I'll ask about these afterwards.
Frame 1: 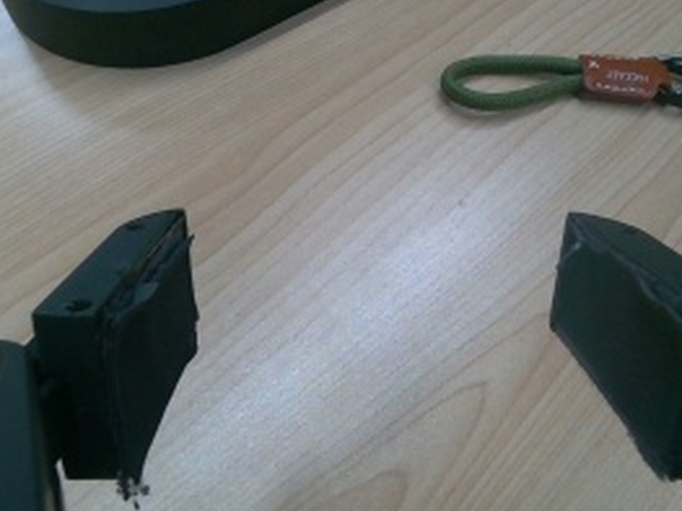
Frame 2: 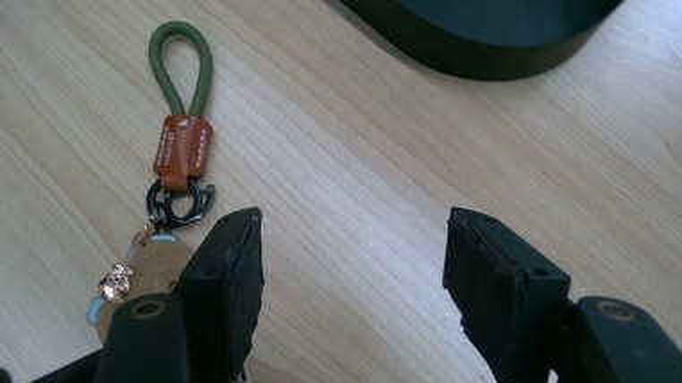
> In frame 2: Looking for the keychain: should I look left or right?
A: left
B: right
A
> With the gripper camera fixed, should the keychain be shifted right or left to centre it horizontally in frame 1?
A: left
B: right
A
